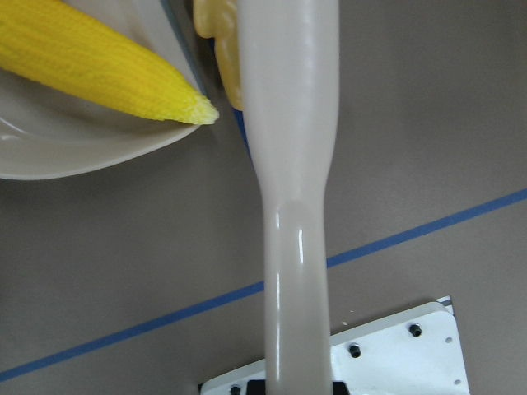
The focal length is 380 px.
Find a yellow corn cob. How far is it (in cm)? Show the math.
Location: (53, 44)
Opposite edges: (92, 101), (118, 33)
Span in the image = sqrt((118 - 92)^2 + (101 - 33)^2) = 73 px
Physical span: about 4.3 cm
Distance from the camera = focal length * physical span / span in the image = 380 * 4.3 / 73 = 22.4 cm
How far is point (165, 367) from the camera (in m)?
0.37
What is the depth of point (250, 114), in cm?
14.0
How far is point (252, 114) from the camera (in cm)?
13.9
